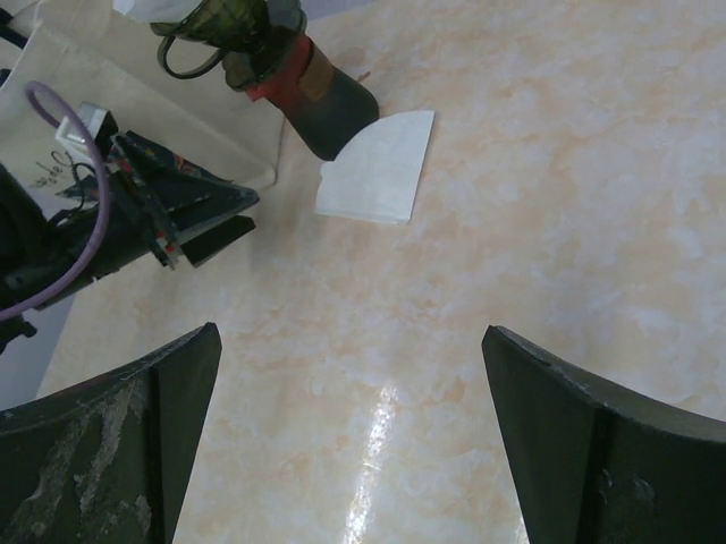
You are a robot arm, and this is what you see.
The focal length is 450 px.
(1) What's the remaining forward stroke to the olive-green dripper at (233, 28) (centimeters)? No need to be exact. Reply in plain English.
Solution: Counting only the direction the gripper points, the olive-green dripper at (233, 28) is ahead of the jaw tips by 29 centimeters.
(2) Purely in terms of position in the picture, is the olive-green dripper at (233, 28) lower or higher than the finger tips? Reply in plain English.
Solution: In the picture, the olive-green dripper at (233, 28) appears higher than the finger tips.
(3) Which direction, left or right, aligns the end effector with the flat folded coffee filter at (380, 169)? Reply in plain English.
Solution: Compared with the jaws, the flat folded coffee filter at (380, 169) is off to the right.
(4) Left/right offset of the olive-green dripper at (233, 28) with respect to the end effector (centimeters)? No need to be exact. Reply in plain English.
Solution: The side offset from the fingertips to the olive-green dripper at (233, 28) works out to 10 centimeters to the left.
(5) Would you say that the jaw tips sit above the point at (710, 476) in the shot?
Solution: Yes.
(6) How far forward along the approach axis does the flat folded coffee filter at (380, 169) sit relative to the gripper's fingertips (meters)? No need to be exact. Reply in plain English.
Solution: Moving straight along its axis, the tool tip reaches the level of the flat folded coffee filter at (380, 169) after 0.28 meters.
